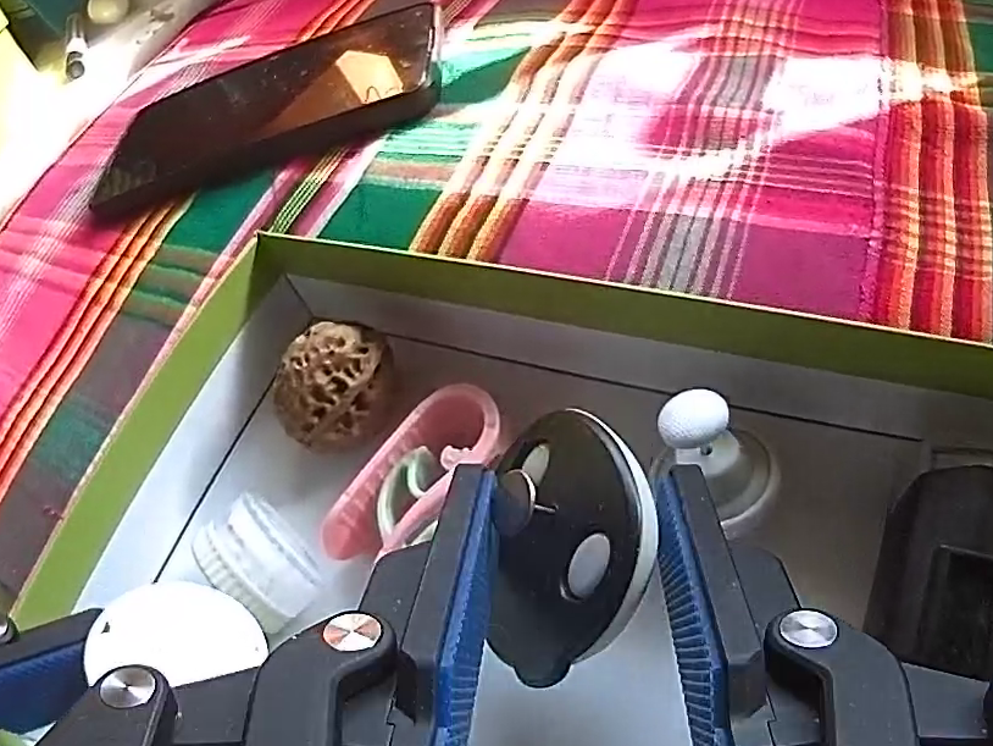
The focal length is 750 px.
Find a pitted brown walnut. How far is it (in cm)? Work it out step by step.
Location: (336, 383)
Edge pixels: (310, 447), (353, 323)
Apparent size = sqrt((353 - 310)^2 + (447 - 323)^2) = 131 px
True size ≈ 3.0 cm
Depth = focal length * true size / apparent size = 750 * 3.0 / 131 = 17.2 cm
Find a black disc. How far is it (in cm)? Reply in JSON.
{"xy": [569, 542], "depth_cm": 10.7}
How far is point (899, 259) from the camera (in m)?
0.176
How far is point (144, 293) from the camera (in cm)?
23.9
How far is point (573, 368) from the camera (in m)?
0.171
